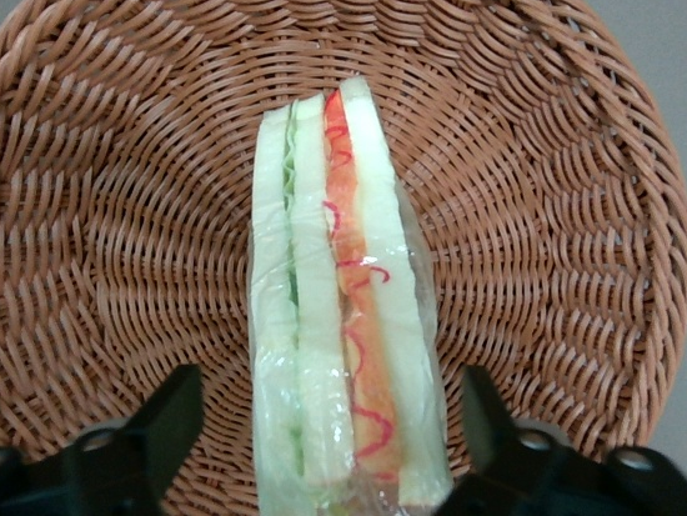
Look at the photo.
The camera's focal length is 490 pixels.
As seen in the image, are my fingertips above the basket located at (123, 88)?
No
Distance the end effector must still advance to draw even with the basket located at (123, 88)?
About 58 mm
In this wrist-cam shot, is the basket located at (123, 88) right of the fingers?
No
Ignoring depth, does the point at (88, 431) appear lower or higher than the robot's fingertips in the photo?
Lower
